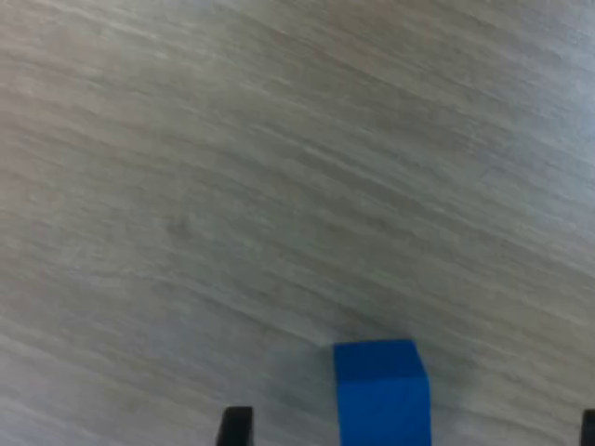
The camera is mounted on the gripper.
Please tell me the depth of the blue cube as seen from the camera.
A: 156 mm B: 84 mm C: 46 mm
A
